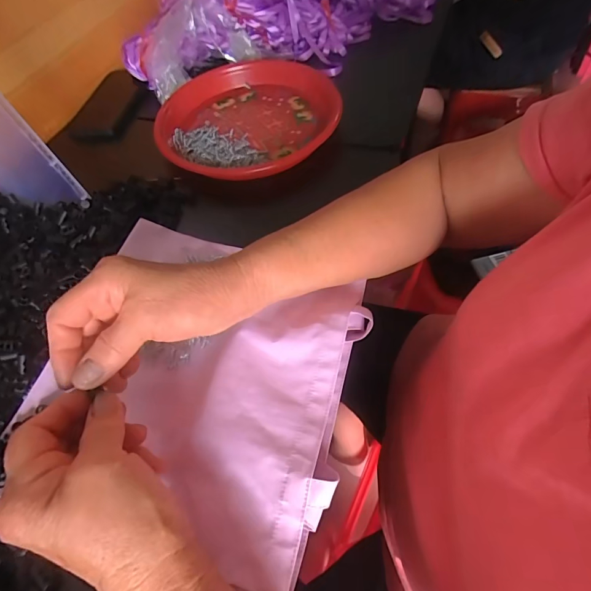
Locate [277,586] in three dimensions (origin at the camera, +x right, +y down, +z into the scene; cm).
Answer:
(-1.0, 17.1, 22.1)

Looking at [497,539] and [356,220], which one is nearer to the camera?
[497,539]

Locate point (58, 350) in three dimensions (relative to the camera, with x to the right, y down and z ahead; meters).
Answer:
(-0.151, 0.035, 0.239)

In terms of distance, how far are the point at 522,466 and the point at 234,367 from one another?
0.199 metres

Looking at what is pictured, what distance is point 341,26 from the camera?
609mm

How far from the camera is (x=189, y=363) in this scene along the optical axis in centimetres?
31.4

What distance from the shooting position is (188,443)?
277 millimetres

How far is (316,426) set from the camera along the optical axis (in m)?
0.267

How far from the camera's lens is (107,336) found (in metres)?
0.237

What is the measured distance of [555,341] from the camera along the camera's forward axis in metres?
0.202

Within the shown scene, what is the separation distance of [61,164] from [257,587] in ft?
1.357

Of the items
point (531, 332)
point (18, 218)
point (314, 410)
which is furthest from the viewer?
point (18, 218)

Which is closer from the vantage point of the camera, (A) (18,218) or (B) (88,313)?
(B) (88,313)

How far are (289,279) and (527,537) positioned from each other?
0.198 metres

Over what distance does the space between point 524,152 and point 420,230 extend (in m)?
0.090

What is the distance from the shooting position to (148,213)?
415 millimetres

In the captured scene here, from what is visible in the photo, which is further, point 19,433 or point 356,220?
point 356,220

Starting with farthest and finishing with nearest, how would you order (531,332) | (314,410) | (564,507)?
(314,410)
(531,332)
(564,507)

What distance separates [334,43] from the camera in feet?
1.971

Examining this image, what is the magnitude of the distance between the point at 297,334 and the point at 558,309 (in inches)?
6.90

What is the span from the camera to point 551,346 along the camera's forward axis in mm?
203

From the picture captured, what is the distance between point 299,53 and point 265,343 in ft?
1.694

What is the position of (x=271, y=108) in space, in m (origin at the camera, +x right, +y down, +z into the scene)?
(-0.034, -0.261, 0.523)
